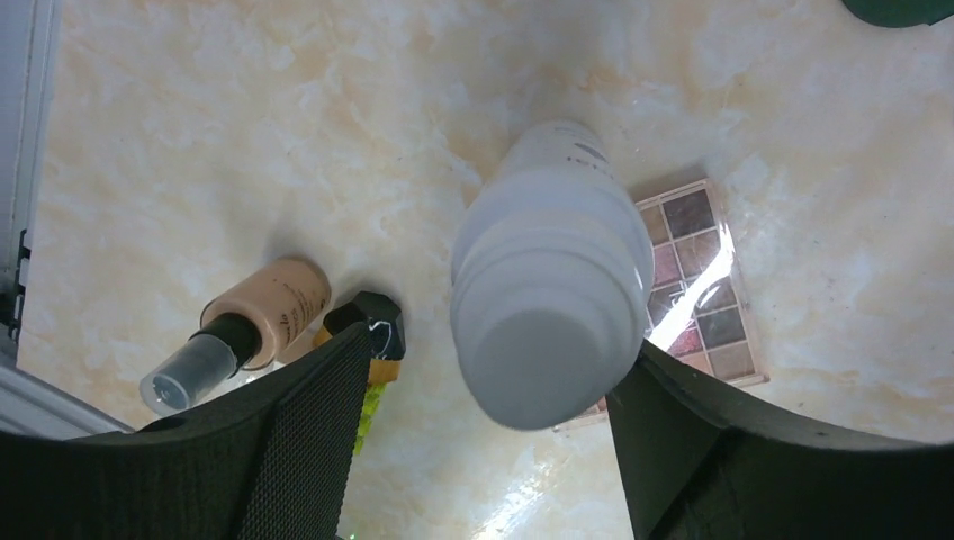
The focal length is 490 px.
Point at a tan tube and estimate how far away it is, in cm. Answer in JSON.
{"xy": [264, 309], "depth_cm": 20.4}
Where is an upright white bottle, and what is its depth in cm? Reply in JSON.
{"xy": [551, 282], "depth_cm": 7.0}
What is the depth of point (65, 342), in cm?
29.5
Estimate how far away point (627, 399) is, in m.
0.120
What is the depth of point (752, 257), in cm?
21.3
